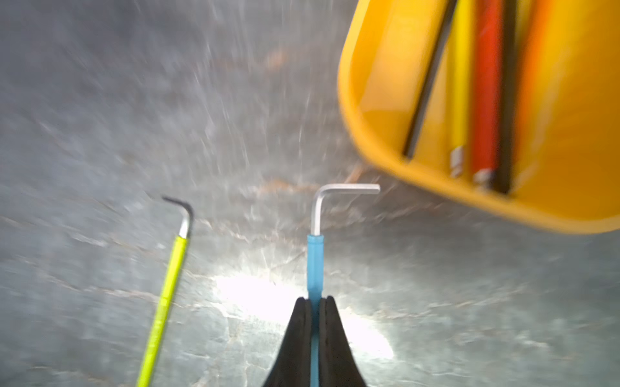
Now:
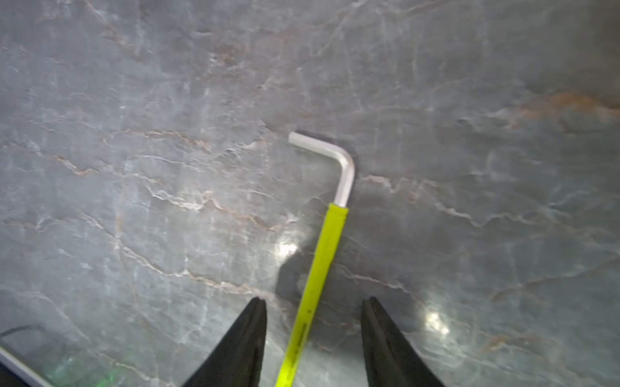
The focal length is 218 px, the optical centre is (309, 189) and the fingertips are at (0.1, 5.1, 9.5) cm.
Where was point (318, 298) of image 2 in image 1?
[173, 291]
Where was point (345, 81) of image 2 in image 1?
[187, 173]
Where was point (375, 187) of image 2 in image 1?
[202, 225]
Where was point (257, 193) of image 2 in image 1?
[141, 233]
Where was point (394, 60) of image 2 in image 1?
[210, 165]
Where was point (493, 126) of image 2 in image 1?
[252, 195]
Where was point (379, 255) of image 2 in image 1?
[206, 262]
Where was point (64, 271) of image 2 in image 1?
out of view
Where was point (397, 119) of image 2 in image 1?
[212, 192]
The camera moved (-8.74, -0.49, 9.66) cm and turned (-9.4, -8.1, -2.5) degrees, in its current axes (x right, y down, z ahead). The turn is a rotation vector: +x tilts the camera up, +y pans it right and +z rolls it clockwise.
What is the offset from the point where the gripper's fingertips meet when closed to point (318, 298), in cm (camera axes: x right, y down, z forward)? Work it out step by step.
Match in image 1: (173, 291)
Lens distortion: small
Without the rotation = (173, 291) rotated by (9.4, 8.1, 2.5) degrees = (216, 240)
Disparity in x = 216 - 318 = -102 px
Pixels from centre = 216 - 309 = -93 px
Depth = (focal length * move right - pixels from centre * move ahead) / disparity = (218 * (-8.74) - (-93) * 9.66) / (-102) = (-1905.32 - (-898.38)) / (-102) = -1006.94 / (-102) = 9.9 cm
Right of the camera ≈ 0.4 cm
Down from the camera ≈ 4.6 cm
Offset = (right, down, depth) - fingertips = (0.4, 4.6, 9.9) - (0.1, 5.1, 9.5) = (0.3, -0.5, 0.4) cm
Would the fingertips close on that exact spot? maybe
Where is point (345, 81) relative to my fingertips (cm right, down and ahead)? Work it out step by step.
Match in image 1: (187, 173)
Lens distortion: small
Without the rotation = (187, 173) rotated by (9.4, 8.1, 2.5) degrees = (224, 134)
Disparity in x = 224 - 345 = -121 px
Pixels from centre = 224 - 309 = -85 px
Depth = (focal length * move right - pixels from centre * move ahead) / disparity = (218 * (-8.74) - (-85) * 9.66) / (-121) = (-1905.32 - (-821.1)) / (-121) = -1084.22 / (-121) = 9.0 cm
Right of the camera ≈ 1.5 cm
Down from the camera ≈ -4.2 cm
Offset = (right, down, depth) - fingertips = (1.5, -4.2, 9.0) - (0.1, 5.1, 9.5) = (1.4, -9.3, -0.5) cm
Would the fingertips close on that exact spot? no
